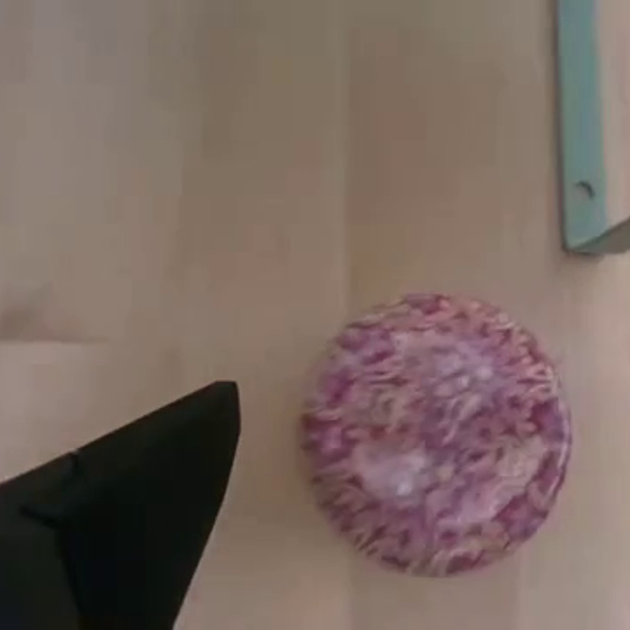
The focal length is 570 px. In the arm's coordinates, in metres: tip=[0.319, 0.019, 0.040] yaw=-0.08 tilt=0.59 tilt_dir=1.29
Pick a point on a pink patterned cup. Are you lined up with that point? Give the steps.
Pink patterned cup: at (433, 429)
Going straight down, the gripper lands at: (433, 415)
Offset right in the picture ~ 0.000 m
Offset up in the picture ~ -0.003 m
Picture right, in the arm's axes = (cos(yaw), sin(yaw)) = (cos(-0.08), sin(-0.08)) = (0.997, -0.080)
Picture up, in the arm's axes = (-sin(yaw), cos(yaw)) = (0.080, 0.997)
Move = offset right * picture right + offset up * picture up = 0.000 * (0.997, -0.080) + (-0.003) * (0.080, 0.997) = (0.000, -0.003) m
Target = tip + move = (0.319, 0.019) + (0.000, -0.003) = (0.319, 0.016) m
Distance to move = sqrt(0.000**2 + (-0.003)**2) = 0.003 m
Lined up (within 0.02 m)? 0.003 < 0.02, so yes
